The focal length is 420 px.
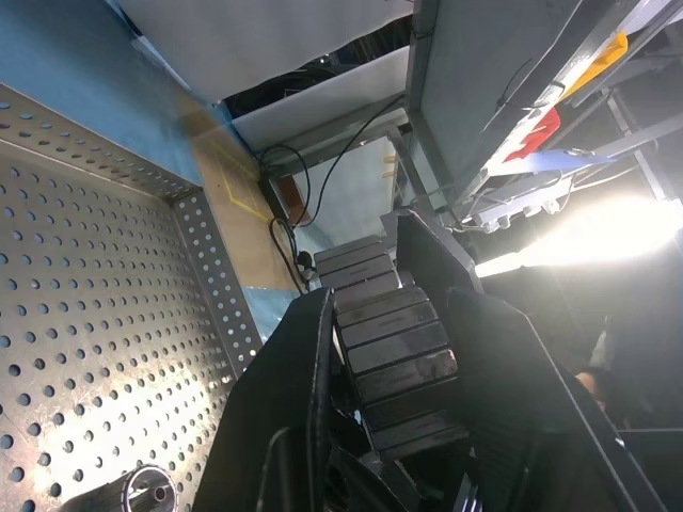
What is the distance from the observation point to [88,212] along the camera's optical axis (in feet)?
0.964

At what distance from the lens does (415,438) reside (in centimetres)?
8.5

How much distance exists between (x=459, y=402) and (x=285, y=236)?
91.4 cm

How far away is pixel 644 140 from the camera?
3.184ft

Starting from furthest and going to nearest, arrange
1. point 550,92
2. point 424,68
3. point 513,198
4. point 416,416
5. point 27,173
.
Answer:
point 513,198 → point 424,68 → point 550,92 → point 27,173 → point 416,416

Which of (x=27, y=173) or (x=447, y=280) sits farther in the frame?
(x=27, y=173)

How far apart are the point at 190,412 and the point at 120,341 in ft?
0.277

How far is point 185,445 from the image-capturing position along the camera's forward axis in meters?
0.297

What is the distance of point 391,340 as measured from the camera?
93 mm

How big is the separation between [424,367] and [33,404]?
7.84 inches

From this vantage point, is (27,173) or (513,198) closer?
(27,173)

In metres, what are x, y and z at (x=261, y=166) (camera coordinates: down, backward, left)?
(-0.223, -1.009, 0.189)

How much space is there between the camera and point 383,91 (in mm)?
975

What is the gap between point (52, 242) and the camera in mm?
249

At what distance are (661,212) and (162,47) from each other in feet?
3.995

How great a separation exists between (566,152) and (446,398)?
1.072 metres

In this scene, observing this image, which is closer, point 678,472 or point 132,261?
point 678,472

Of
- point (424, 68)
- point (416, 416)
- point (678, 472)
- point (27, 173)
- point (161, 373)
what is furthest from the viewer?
point (424, 68)

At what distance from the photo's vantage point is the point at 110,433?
233 mm

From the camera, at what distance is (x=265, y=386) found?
69mm

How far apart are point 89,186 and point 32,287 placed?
114mm

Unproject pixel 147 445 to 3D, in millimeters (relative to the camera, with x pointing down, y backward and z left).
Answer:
(116, -259, 120)

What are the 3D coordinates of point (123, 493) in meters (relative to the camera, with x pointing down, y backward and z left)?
(0.114, -0.202, 0.106)
